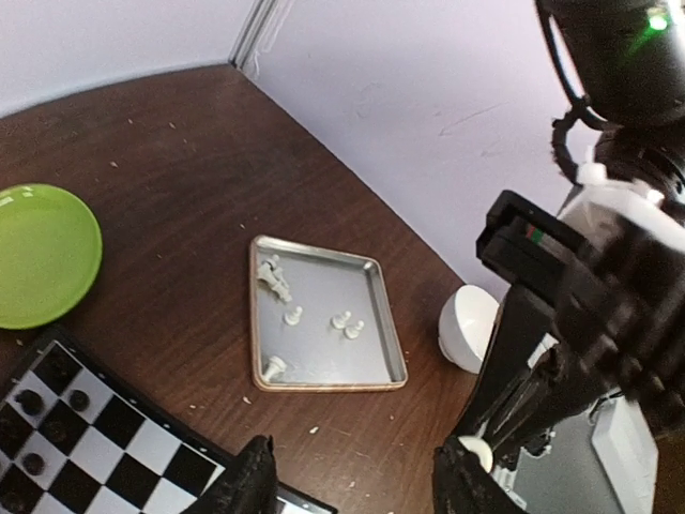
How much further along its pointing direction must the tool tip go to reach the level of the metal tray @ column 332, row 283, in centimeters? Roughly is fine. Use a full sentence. To be level with the metal tray @ column 332, row 283, the gripper must still advance 31 cm.
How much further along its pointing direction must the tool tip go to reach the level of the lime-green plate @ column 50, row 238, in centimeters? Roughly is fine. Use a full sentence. To be level with the lime-green plate @ column 50, row 238, the gripper must still advance 18 cm.
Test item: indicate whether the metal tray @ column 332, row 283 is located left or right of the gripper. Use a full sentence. With respect to the fingers, the metal tray @ column 332, row 283 is located on the left.
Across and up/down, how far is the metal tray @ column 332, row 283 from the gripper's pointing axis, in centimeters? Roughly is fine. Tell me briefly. Move 3 cm left and 10 cm down.
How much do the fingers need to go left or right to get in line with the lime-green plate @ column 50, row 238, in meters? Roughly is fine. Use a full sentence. The lateral move that lines the hand up with the lime-green plate @ column 50, row 238 is 0.28 m left.
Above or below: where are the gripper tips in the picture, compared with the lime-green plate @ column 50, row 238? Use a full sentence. In the picture, the gripper tips are below the lime-green plate @ column 50, row 238.
